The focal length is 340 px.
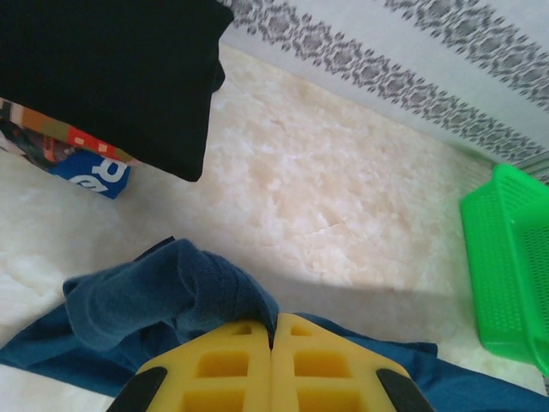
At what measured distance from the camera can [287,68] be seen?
0.56 metres

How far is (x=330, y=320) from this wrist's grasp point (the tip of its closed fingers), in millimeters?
382

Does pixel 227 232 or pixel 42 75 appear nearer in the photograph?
pixel 42 75

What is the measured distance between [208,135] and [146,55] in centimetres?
15.7

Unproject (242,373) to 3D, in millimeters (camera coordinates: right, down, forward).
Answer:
(-6, 36, 72)

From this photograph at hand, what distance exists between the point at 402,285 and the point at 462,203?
0.887ft

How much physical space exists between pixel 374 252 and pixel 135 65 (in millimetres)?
416

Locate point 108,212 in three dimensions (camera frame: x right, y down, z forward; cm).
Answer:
(-17.2, 0.4, 36.0)

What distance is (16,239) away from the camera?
0.31m

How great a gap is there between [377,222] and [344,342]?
19.99 inches

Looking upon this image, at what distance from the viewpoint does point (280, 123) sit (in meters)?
0.52

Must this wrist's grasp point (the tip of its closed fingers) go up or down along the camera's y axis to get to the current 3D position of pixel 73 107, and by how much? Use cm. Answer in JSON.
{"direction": "up", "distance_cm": 11.4}

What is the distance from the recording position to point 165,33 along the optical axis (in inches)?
12.72

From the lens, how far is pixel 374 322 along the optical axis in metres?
0.48

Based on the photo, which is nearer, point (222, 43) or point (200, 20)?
point (200, 20)

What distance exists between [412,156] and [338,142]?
0.19 meters

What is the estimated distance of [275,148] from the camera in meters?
0.50

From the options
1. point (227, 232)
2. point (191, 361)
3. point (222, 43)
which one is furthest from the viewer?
point (222, 43)

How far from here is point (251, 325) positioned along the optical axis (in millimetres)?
83

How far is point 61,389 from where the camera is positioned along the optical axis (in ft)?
0.96

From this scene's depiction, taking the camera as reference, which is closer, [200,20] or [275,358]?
[275,358]

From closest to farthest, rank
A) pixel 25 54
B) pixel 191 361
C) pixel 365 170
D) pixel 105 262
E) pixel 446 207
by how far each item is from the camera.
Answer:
pixel 191 361
pixel 25 54
pixel 105 262
pixel 365 170
pixel 446 207

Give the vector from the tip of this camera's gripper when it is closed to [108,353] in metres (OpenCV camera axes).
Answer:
(-0.147, 0.097, 0.210)

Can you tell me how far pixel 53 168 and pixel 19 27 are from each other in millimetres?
121

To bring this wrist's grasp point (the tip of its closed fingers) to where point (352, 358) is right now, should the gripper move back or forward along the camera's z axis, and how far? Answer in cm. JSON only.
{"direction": "back", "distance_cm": 2.5}

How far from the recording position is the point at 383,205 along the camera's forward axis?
1.893 feet

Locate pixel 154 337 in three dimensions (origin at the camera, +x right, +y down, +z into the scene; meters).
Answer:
(-0.104, 0.117, 0.305)
